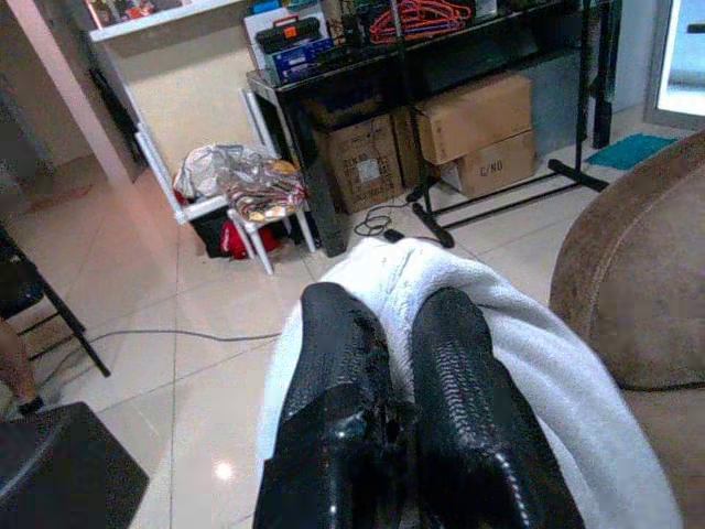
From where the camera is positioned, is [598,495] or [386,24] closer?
[598,495]

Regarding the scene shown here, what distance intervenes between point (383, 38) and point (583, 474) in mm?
1657

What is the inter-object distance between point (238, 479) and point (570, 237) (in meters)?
0.94

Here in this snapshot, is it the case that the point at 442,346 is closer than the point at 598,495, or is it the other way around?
the point at 442,346

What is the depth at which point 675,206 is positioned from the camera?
0.53 metres

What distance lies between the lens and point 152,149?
189.1 cm

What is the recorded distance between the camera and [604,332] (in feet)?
1.89

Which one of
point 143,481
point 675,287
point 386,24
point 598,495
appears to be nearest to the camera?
point 598,495

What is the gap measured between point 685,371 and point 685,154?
275 mm

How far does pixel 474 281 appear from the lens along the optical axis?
4.09 inches

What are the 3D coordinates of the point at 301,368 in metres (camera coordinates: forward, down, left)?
(0.070, 0.017, 0.008)

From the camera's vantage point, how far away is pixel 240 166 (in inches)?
64.40

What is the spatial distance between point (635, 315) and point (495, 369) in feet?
1.94

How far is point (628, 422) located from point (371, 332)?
72 millimetres

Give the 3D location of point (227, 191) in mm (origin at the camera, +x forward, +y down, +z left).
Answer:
(1699, -262, 481)

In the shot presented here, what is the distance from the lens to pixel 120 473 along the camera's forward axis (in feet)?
3.53

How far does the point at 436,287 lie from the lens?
9.2 centimetres

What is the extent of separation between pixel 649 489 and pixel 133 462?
1.29m

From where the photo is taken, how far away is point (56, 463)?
0.93 metres

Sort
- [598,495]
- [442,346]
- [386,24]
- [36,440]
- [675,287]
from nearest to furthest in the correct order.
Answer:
1. [442,346]
2. [598,495]
3. [675,287]
4. [36,440]
5. [386,24]

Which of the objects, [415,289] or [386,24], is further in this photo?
[386,24]

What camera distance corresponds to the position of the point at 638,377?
592 millimetres

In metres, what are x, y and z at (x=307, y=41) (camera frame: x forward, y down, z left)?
(1.834, -0.897, 0.190)
